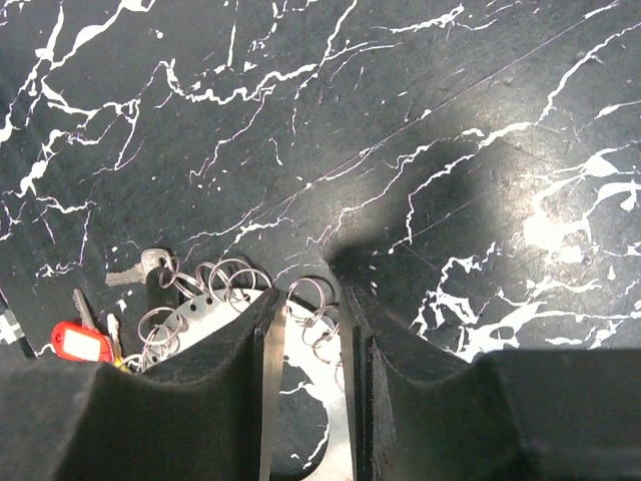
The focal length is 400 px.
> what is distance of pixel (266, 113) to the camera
7.1 inches.
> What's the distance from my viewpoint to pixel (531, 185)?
6.0 inches.
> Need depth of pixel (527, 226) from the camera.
6.1 inches.
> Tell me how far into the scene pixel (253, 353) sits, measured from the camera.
3.7 inches.
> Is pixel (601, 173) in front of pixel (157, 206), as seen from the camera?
Yes.
